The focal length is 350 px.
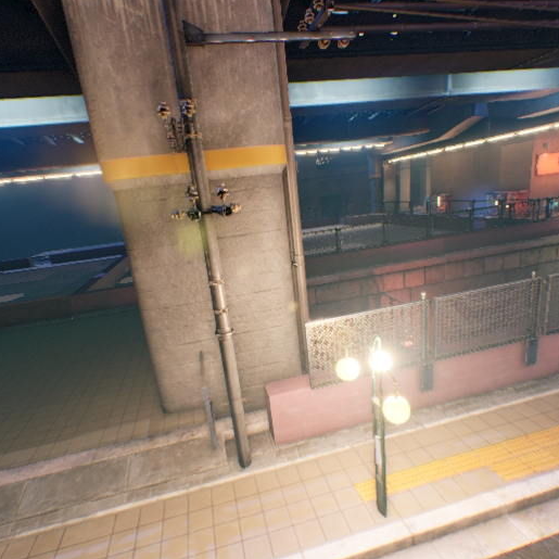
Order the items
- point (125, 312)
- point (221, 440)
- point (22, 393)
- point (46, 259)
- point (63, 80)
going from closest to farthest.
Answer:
point (221, 440), point (22, 393), point (63, 80), point (125, 312), point (46, 259)

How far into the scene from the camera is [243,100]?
6093 mm

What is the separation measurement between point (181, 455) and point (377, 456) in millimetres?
3308

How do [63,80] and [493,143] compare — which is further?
[493,143]

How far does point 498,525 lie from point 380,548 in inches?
64.2

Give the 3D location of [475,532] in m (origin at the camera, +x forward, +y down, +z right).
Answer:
(4.39, 3.25, 2.51)

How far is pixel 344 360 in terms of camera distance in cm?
434

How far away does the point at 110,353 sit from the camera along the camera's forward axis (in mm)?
10409

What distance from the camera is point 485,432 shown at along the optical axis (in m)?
5.85

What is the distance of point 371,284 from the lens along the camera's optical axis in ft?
58.3

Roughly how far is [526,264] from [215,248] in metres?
21.2

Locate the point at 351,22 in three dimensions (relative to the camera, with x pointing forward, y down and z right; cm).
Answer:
(1031, -735, 203)

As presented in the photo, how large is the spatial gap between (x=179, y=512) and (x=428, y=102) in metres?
20.2

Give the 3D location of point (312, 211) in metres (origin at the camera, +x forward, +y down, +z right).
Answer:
(50.23, -9.64, 4.56)

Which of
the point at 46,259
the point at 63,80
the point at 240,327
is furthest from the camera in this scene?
the point at 46,259

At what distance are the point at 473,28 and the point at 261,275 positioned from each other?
34.3ft

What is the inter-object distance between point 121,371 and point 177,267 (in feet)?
14.7

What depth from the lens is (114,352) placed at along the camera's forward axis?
34.3 ft

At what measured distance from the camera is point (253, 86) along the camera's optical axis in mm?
6091

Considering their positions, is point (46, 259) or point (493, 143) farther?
point (46, 259)

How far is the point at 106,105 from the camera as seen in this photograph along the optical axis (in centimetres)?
562

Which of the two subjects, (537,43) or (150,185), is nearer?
(150,185)

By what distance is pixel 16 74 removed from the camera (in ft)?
28.4
